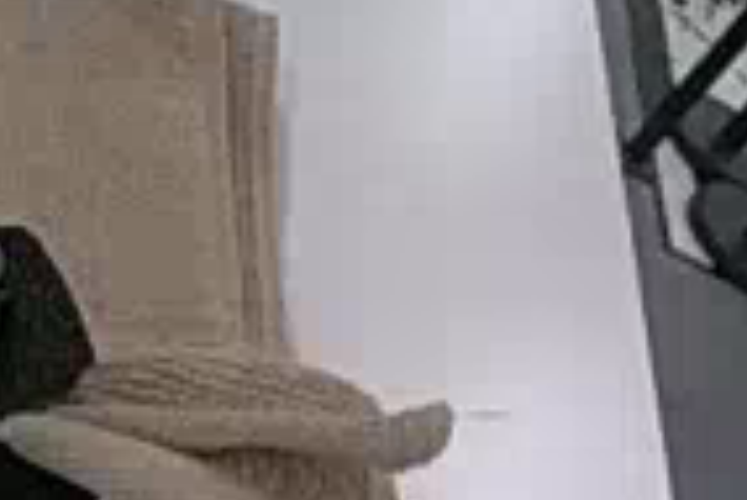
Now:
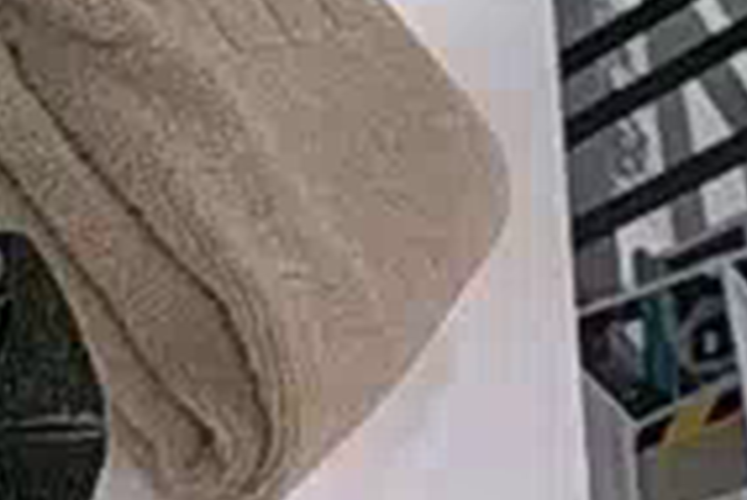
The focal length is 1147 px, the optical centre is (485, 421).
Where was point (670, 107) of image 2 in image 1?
out of view
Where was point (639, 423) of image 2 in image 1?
out of view
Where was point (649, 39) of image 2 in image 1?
out of view
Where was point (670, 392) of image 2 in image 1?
out of view
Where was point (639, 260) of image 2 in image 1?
out of view
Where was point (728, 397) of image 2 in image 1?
out of view
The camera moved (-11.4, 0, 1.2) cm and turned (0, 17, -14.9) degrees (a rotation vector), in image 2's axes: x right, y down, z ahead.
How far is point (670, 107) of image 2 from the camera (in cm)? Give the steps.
In image 1: out of view, so can't triangulate
Depth by eye ≈ 429.0 cm
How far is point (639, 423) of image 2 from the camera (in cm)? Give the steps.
In image 1: out of view, so can't triangulate
Depth by eye ≈ 256.5 cm
